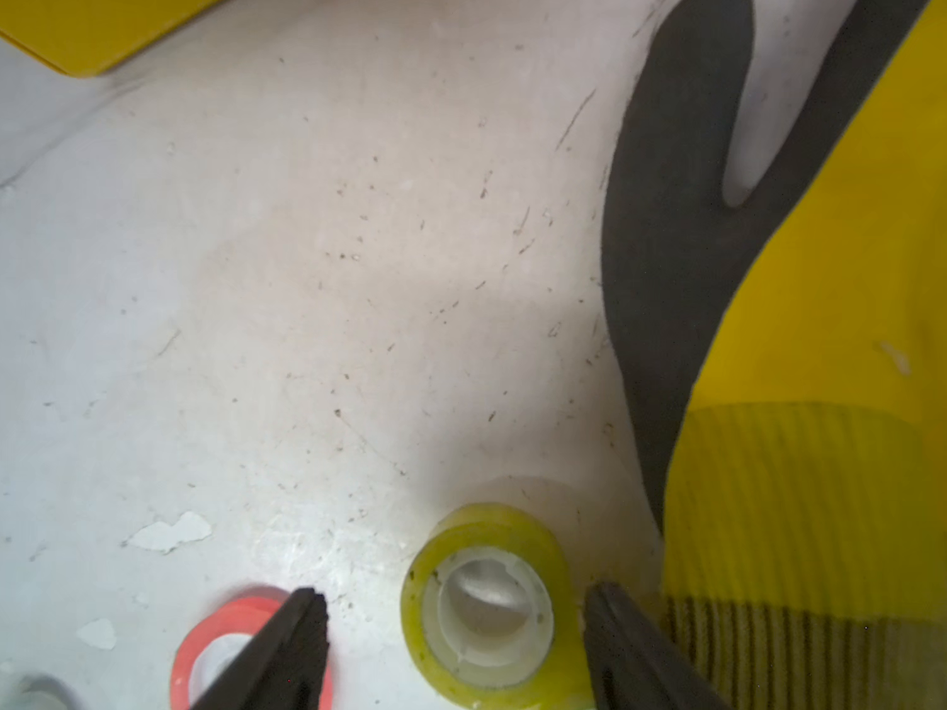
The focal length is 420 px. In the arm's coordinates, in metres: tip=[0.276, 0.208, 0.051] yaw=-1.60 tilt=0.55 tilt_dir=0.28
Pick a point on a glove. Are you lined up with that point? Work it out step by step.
Glove: at (901, 259)
Spot straight below the gripper: (469, 566)
Gap right in the picture ≈ 0.086 m
Gap up in the picture ≈ 0.069 m
Picture right, in the arm's axes = (cos(yaw), sin(yaw)) = (cos(-1.60), sin(-1.60)) = (-0.029, -1.000)
Picture up, in the arm's axes = (-sin(yaw), cos(yaw)) = (1.000, -0.029)
Move = gap right × picture right + gap up × picture up = 0.086 × (-0.029, -1.000) + 0.069 × (1.000, -0.029) = (0.067, -0.088) m
Target = tip + move = (0.276, 0.208) + (0.067, -0.088) = (0.343, 0.120) m
Distance to move = √(0.067² + (-0.088)²) = 0.111 m
Lined up (within 0.02 m)? 0.111 ≥ 0.02, so no
